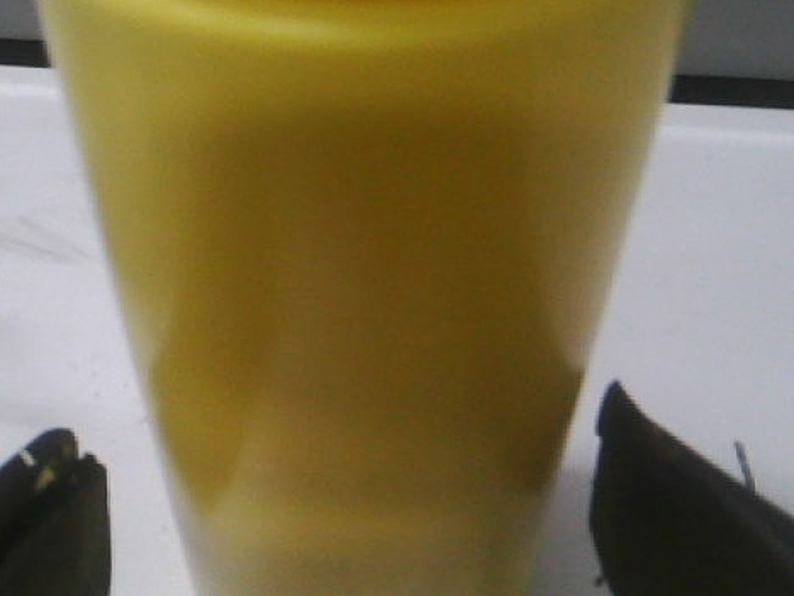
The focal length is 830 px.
- in-plane offset from the gripper axis to the cup: 0.0 cm to the right; 5.8 cm up
